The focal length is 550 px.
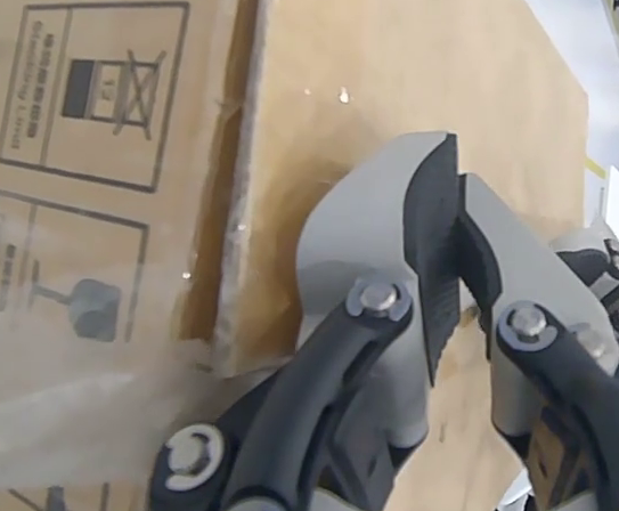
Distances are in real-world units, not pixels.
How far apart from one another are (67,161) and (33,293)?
26 mm

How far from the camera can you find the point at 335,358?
85 mm

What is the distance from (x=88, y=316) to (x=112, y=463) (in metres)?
0.025

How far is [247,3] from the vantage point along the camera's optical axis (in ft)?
0.302

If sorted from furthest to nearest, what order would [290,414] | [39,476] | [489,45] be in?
[489,45]
[39,476]
[290,414]

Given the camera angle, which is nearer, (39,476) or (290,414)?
(290,414)

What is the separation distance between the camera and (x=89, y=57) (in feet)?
0.360

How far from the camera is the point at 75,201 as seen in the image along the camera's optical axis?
111 millimetres

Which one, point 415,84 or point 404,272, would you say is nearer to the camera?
point 404,272

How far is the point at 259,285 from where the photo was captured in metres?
0.102

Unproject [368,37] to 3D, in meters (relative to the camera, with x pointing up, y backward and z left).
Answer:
(0.046, -0.113, -0.012)

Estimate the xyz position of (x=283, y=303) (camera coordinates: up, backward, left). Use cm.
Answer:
(-0.9, -10.6, 0.5)

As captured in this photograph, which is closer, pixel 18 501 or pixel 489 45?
pixel 18 501

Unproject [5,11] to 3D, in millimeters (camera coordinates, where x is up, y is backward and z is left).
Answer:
(52, -127, 65)

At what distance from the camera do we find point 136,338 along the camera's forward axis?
0.102 meters

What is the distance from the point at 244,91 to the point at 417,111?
5.5 cm

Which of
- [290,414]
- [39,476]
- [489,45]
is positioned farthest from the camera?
[489,45]

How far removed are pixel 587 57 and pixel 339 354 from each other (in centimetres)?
432.3

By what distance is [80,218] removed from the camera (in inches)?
4.35

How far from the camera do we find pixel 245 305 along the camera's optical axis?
0.101 m

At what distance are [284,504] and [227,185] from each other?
5.0 cm

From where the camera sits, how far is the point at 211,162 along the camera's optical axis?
0.308 ft
